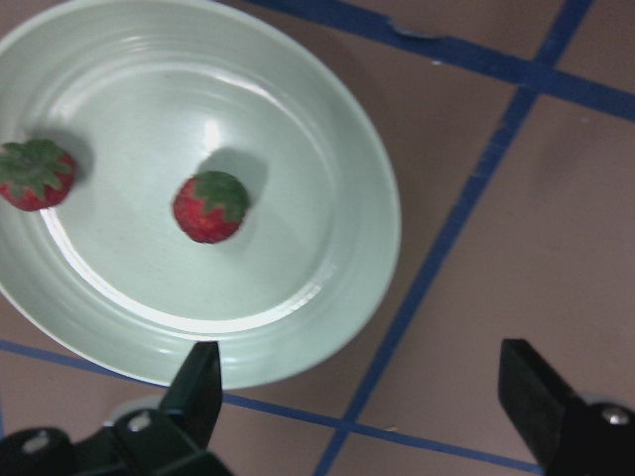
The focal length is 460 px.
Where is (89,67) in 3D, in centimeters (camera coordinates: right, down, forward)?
(-9.3, -6.7, 18.3)

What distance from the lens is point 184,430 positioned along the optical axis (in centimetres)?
10.8

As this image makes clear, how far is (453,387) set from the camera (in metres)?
0.28

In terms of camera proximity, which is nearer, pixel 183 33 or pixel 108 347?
pixel 183 33

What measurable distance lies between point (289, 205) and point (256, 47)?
7.3cm

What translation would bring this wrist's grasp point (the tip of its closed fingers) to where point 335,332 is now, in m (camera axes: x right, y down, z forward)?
(-0.006, 0.011, 0.078)

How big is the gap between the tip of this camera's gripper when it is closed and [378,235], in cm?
6.3

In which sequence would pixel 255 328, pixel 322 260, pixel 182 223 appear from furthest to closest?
pixel 255 328
pixel 322 260
pixel 182 223

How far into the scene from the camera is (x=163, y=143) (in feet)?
0.67

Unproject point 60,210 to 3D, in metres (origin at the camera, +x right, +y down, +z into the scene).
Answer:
(-0.128, -0.013, 0.224)

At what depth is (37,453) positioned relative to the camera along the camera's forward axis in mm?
89

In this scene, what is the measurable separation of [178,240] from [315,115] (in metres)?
0.10

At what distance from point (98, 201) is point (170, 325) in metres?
0.08

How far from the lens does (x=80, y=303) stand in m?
0.25

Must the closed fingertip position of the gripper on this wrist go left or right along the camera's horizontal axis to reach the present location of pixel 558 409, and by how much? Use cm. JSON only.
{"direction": "right", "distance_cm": 4.3}

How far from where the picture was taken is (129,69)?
7.26 inches

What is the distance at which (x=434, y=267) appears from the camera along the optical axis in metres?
0.23

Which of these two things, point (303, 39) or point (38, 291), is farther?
point (38, 291)

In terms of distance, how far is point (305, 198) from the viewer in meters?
0.21

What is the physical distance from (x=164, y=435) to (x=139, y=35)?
0.14m

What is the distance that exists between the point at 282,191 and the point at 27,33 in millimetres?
112

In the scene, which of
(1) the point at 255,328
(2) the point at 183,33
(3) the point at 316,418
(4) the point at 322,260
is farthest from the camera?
(3) the point at 316,418

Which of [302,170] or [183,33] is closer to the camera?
[183,33]

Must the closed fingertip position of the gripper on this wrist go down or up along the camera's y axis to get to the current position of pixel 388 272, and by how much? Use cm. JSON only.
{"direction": "up", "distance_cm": 2.3}

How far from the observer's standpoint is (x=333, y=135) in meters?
0.19

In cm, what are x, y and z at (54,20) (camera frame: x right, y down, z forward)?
(-9.6, -7.6, 16.3)

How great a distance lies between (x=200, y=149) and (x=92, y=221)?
2.79 inches
